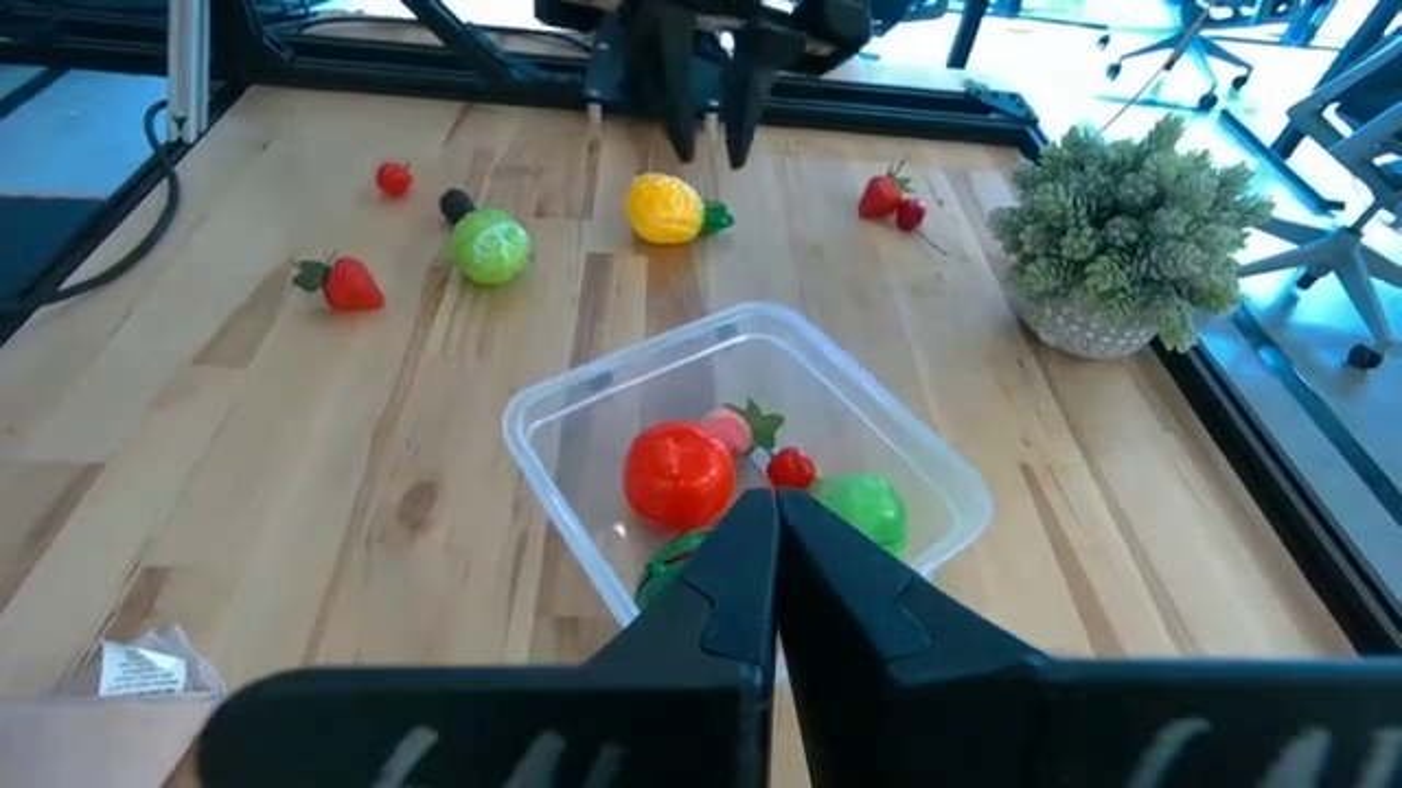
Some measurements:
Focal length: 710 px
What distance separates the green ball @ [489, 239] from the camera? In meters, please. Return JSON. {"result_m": 0.454}
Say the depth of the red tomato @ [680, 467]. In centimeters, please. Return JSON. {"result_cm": 33.3}
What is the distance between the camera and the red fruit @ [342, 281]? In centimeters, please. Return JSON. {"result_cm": 43.0}
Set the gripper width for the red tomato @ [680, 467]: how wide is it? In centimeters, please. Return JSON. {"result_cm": 5.3}
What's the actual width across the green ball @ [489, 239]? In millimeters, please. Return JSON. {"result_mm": 49}
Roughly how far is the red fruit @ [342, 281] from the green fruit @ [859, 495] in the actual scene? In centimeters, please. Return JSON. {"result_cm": 33.5}
